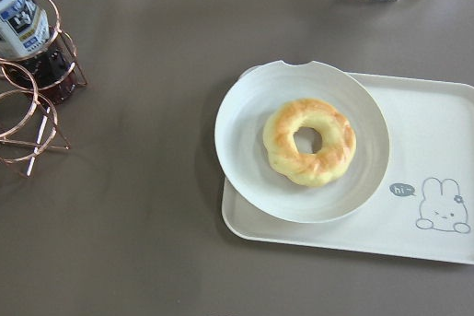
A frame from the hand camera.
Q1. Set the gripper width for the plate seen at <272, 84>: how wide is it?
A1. 19.9 centimetres.

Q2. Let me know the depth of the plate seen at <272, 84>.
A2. 51.8 centimetres.

